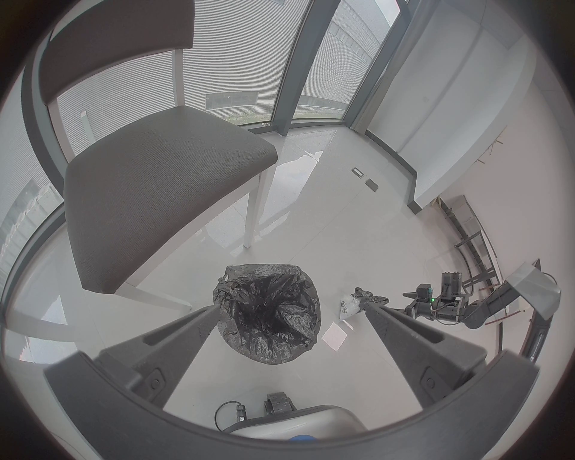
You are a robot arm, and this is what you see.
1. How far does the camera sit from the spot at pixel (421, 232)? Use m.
It's 1.175 m away.
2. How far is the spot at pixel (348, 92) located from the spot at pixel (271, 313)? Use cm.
I'd say 244.6 cm.
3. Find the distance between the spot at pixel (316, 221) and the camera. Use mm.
Estimated at 823 mm.
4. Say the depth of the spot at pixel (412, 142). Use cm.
I'd estimate 173.7 cm.
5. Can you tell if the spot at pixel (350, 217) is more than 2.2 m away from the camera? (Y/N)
N
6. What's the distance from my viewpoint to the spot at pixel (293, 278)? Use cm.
Its depth is about 38.1 cm.
